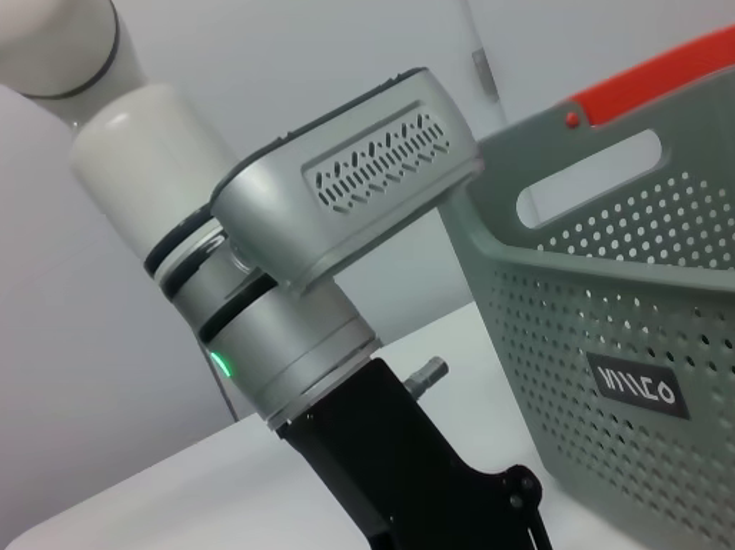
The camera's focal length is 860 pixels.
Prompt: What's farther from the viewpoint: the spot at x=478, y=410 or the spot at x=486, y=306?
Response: The spot at x=478, y=410

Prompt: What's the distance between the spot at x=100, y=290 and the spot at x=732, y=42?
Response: 56.5 cm

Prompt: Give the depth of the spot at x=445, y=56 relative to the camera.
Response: 84.3 cm

